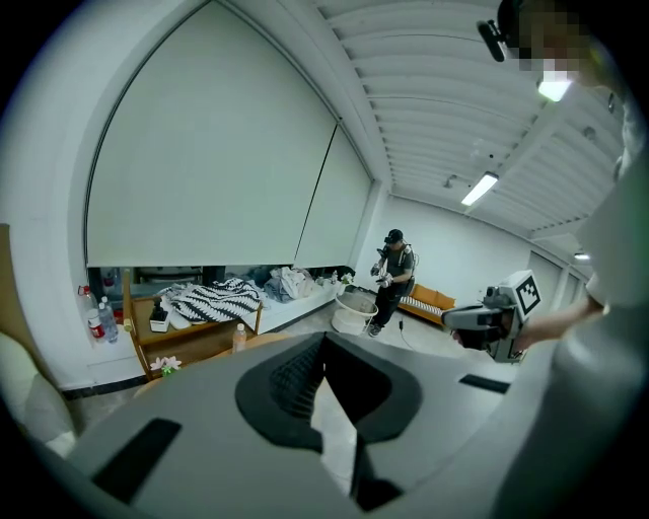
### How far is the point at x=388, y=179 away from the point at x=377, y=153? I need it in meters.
That's roughly 1.165 m.

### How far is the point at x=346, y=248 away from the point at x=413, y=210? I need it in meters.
That's roughly 2.195 m.

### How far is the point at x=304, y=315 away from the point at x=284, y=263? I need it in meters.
That's roughly 0.853 m.

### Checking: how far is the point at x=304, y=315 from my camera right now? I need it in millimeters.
The point at x=304, y=315 sits about 2043 mm away.

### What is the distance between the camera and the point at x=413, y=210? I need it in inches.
Its depth is about 138.3 in.

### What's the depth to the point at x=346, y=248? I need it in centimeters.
Somewhere near 297.6 cm.

